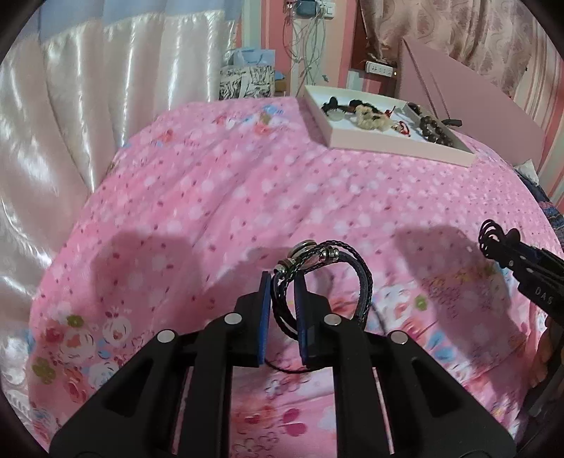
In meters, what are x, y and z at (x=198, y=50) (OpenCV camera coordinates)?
(-0.202, -0.421, 0.374)

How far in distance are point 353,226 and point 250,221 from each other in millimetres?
98

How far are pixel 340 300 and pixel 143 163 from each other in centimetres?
29.0

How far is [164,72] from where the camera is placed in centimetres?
35.1

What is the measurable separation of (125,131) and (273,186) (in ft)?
1.09

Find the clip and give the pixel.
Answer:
[491, 240]

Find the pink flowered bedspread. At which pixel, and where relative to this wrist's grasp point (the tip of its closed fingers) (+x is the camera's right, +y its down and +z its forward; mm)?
(228, 197), offset (-51, -61, 77)

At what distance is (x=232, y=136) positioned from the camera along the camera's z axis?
266 millimetres

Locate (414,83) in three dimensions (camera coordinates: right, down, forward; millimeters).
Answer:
(656, -696, 758)

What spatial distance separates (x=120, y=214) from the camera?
194 millimetres

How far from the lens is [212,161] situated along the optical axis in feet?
0.76

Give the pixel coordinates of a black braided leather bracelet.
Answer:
(364, 282)

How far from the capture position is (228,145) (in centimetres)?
25.8

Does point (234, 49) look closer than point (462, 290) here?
No

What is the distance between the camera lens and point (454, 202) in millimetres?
238

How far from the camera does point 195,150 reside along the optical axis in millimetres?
263

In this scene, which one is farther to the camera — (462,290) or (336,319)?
(462,290)

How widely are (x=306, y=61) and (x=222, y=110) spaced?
776 millimetres

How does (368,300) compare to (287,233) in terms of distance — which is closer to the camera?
(368,300)

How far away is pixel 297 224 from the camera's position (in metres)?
0.20
